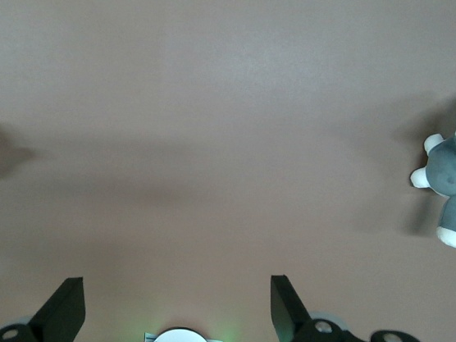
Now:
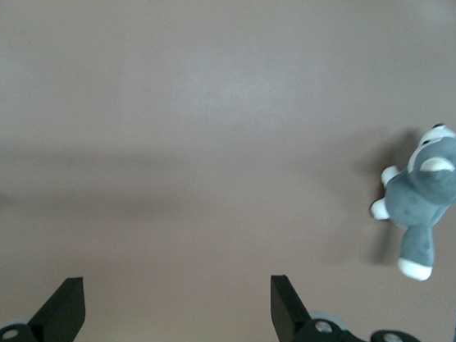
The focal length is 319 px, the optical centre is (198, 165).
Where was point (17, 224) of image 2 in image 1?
[61, 180]
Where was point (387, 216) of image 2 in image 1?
[428, 184]
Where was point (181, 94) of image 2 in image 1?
[221, 55]
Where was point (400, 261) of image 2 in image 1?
[439, 229]
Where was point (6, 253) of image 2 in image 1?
[51, 206]
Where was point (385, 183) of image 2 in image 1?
[428, 151]
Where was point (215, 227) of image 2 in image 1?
[249, 190]
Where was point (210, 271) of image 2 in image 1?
[243, 232]
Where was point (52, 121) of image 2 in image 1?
[95, 81]
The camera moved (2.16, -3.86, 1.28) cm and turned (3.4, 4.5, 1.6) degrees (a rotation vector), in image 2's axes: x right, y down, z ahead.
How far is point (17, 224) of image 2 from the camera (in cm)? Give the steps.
Match in image 1: (61, 180)
Lens distortion: small
With the camera's turn undone = (61, 180) rotated by (-3.4, -4.5, -1.6) degrees = (30, 204)
Parallax in y = 204 - 224 = -20 px
Pixels from centre = 204 - 165 = 39 px
Depth = (focal length * move down - pixels from centre * move ahead) / parallax = (319 * (-3.86) - 39 * 1.28) / (-20) = (-1231.34 - 49.92) / (-20) = -1281.26 / (-20) = 64.1 cm
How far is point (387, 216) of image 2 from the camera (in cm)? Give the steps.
Match in image 1: (428, 184)
Lens distortion: small
With the camera's turn undone = (428, 184) rotated by (-3.4, -4.5, -1.6) degrees = (393, 196)
Parallax in y = 196 - 216 = -20 px
Pixels from centre = 196 - 165 = 31 px
Depth = (focal length * move down - pixels from centre * move ahead) / parallax = (319 * (-3.86) - 31 * 1.28) / (-20) = (-1231.34 - 39.68) / (-20) = -1271.02 / (-20) = 63.6 cm
